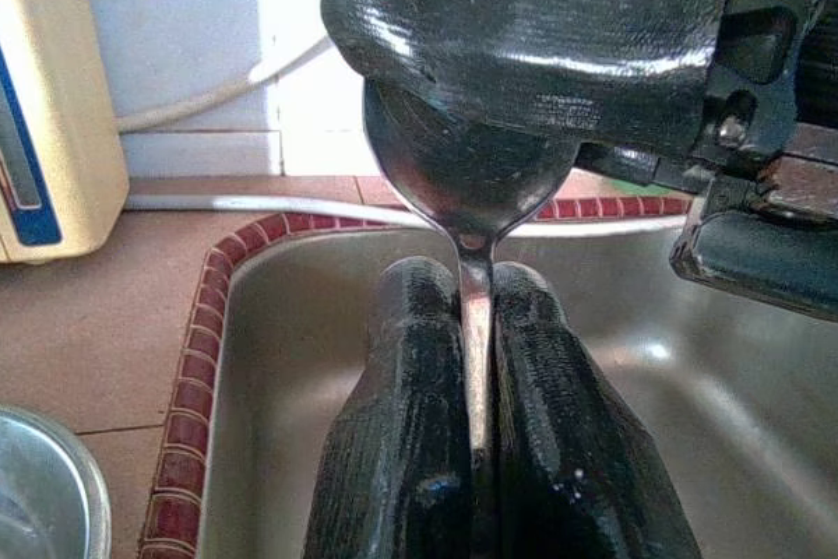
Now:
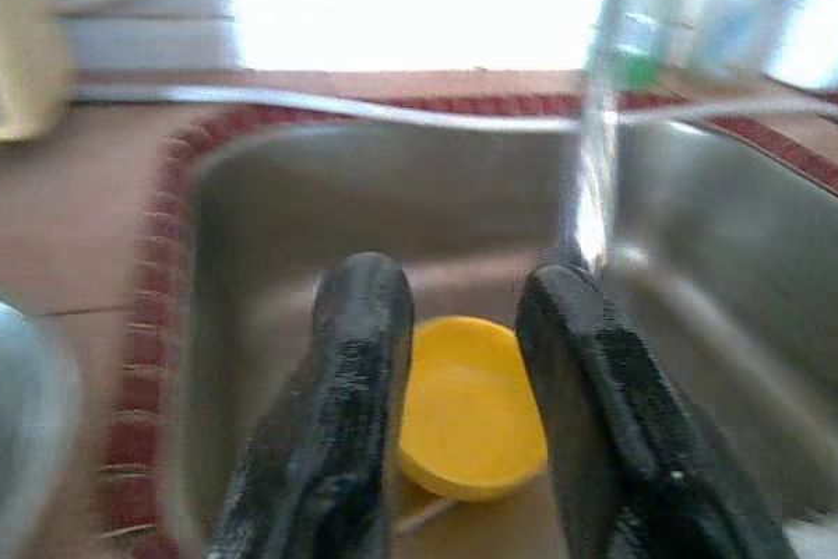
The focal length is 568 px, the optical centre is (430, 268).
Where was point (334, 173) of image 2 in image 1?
[362, 275]
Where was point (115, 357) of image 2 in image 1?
[148, 474]
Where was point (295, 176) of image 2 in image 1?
[325, 278]
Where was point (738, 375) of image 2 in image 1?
[769, 484]
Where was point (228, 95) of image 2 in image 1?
[266, 204]
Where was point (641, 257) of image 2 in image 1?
[665, 355]
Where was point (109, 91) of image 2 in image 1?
[159, 200]
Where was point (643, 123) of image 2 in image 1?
[662, 227]
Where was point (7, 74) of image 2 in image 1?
[74, 200]
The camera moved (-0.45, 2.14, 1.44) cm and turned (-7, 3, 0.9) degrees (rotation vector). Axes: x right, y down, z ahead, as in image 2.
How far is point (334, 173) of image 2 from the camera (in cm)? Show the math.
Match in image 1: (362, 275)
Lens distortion: small
With the camera's turn undone = (362, 275) rotated by (7, -3, -0.9) degrees = (331, 206)
Disparity in y = 206 - 173 = 33 px
Pixels from centre = 206 - 268 = -62 px
Depth = (focal length * move down - pixels from centre * move ahead) / disparity = (568 * 2.14 - (-62) * 1.44) / 33 = (1215.52 - (-89.28)) / 33 = 1304.8 / 33 = 39.5 cm
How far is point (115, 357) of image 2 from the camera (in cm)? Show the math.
Match in image 1: (148, 474)
Lens distortion: small
With the camera's turn undone = (148, 474) rotated by (7, -3, -0.9) degrees = (124, 407)
Disparity in y = 407 - 357 = 50 px
Pixels from centre = 407 - 268 = 139 px
Depth = (focal length * move down - pixels from centre * move ahead) / disparity = (568 * 2.14 - 139 * 1.44) / 50 = (1215.52 - 200.16) / 50 = 1015.36 / 50 = 20.3 cm
